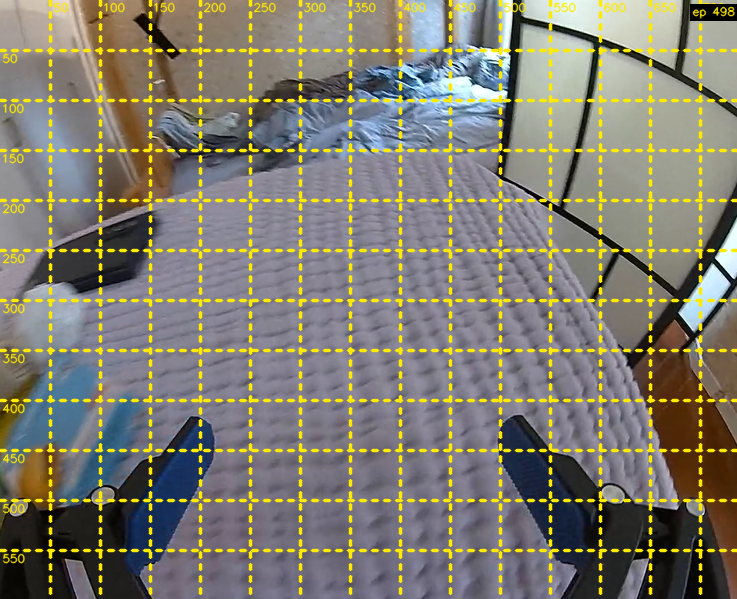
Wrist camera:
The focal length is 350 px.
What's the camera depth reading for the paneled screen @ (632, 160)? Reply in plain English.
Depth: 65.0 cm.
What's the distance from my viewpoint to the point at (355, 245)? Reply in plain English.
The point at (355, 245) sits about 20.6 cm away.
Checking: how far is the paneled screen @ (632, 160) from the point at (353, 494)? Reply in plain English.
Just about 96.6 cm.
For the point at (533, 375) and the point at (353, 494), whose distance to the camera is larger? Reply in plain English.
Probably the point at (533, 375).
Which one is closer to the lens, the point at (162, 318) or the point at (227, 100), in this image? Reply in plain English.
Going with the point at (162, 318).
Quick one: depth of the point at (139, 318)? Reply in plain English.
Depth: 18.1 cm.
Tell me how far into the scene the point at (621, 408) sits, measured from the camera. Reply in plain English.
Its depth is about 12.3 cm.
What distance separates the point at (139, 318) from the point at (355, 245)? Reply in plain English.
About 14.0 cm apart.
